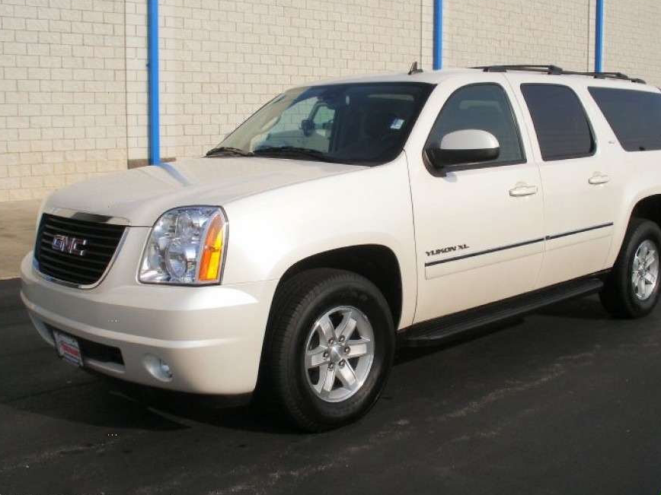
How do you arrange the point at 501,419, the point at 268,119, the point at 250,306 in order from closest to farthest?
the point at 250,306
the point at 501,419
the point at 268,119

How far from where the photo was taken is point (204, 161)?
5288 mm

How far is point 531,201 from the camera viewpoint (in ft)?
17.5

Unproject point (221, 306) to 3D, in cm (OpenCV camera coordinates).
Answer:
(-49, 27, 376)

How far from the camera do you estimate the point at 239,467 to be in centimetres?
395

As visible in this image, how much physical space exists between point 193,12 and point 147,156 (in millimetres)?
2866

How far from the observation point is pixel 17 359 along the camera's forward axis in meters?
5.76

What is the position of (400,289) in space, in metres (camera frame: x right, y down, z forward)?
(0.39, 0.23, 4.61)

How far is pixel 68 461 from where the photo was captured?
4.04 m

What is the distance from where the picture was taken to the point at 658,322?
6.74 metres

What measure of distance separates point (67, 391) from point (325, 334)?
1823 mm

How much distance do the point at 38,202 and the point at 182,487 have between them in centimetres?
1107

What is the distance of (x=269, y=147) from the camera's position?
17.4 feet

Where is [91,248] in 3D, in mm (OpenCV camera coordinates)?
(-1193, 3, 4145)

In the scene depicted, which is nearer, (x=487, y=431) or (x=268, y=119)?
(x=487, y=431)

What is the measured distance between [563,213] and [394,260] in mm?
1644

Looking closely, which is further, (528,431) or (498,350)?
(498,350)

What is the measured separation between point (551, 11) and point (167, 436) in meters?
22.6

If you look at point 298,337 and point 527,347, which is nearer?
point 298,337

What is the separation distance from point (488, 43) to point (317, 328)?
19.2m

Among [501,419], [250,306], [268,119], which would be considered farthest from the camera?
[268,119]

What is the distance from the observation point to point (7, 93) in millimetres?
13546

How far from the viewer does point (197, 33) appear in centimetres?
1563
